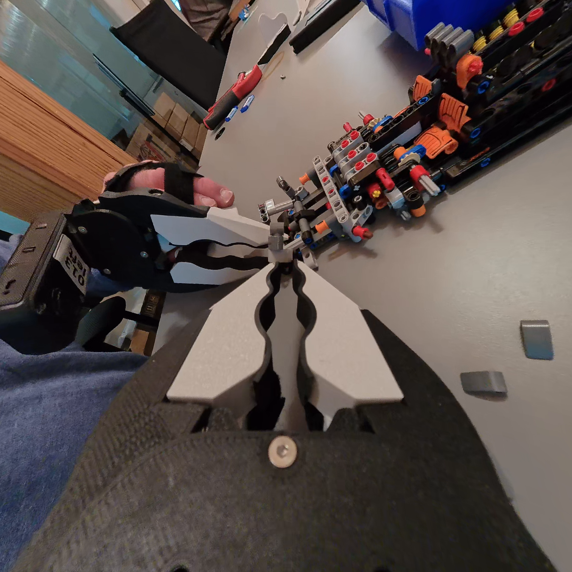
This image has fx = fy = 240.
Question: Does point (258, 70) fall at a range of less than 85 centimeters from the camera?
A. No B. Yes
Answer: B

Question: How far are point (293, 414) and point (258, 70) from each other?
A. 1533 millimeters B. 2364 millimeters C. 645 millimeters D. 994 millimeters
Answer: C

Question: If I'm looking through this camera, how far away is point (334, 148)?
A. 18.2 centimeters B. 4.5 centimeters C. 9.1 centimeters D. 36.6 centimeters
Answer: A

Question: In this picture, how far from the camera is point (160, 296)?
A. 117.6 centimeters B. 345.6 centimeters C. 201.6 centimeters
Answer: C

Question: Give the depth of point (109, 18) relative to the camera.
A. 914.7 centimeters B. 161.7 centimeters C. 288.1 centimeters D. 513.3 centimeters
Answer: C

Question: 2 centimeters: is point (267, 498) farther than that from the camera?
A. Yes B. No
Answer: A

